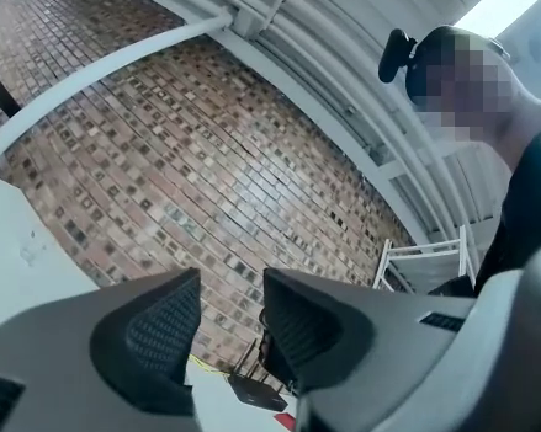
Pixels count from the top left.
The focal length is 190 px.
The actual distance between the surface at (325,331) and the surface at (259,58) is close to 1864 mm.
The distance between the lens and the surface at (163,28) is 854 mm.
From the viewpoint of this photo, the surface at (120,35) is 671 mm away.
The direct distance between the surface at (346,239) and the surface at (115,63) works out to 1866 mm.
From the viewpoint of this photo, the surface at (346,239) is 1385 mm away.
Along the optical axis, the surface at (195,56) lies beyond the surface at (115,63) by 423 mm.
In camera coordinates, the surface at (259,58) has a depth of 1275 mm.
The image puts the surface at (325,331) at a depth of 69 mm.
